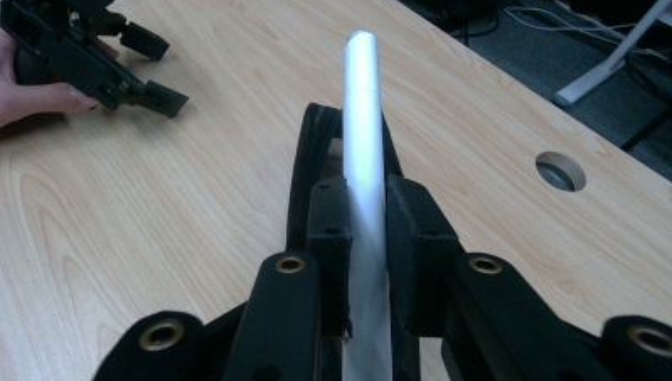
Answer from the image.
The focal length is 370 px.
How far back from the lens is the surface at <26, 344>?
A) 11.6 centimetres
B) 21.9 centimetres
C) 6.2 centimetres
B
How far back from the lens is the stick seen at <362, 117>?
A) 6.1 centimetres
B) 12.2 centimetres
B
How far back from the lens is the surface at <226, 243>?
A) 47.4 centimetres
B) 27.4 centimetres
B
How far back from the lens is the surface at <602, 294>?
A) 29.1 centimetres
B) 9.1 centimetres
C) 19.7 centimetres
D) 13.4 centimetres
A
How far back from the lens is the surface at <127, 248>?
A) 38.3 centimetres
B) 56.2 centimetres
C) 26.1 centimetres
C
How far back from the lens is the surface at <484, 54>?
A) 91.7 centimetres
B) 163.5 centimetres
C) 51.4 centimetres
B
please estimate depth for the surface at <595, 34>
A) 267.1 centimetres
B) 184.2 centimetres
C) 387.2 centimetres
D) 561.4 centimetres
B
